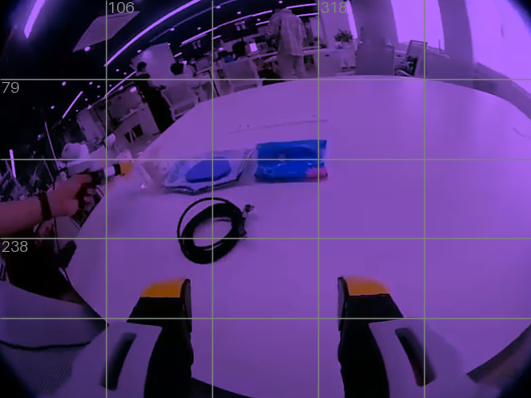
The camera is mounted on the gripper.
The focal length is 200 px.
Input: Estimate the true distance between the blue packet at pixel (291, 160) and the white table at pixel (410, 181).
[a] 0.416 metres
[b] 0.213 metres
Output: b
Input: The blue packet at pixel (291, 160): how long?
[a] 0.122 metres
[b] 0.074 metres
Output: a
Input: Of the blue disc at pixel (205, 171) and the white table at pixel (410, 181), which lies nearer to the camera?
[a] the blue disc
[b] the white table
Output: b
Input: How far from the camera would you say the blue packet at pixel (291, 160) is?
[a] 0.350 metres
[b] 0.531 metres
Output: a
